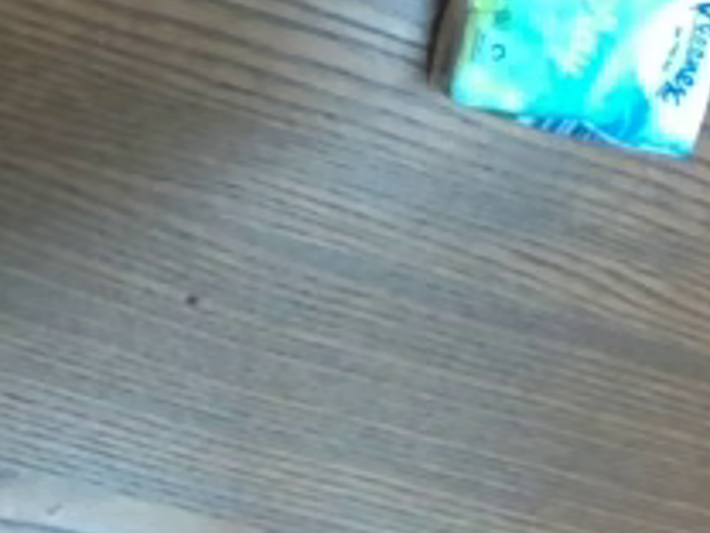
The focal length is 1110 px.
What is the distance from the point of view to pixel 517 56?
290 millimetres

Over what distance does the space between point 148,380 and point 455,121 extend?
118 mm

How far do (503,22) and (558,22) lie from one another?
0.01m

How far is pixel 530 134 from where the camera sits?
327 mm

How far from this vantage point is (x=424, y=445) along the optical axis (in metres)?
0.35

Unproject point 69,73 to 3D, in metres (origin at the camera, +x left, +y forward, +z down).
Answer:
(0.078, 0.306, -0.053)

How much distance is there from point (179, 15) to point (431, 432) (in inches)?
5.83

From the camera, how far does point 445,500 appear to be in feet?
1.18

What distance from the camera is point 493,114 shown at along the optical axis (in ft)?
0.99

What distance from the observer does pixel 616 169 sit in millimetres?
334

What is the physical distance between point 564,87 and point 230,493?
160 mm

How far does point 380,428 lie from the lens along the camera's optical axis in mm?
350

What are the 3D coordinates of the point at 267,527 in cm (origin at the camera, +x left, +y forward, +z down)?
(2.6, 35.5, 7.9)

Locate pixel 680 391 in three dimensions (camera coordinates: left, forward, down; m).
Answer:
(-0.106, 0.359, 0.040)

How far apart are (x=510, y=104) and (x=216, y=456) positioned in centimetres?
13.9

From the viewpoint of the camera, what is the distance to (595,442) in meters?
0.36

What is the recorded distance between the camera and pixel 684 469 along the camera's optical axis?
36.8cm
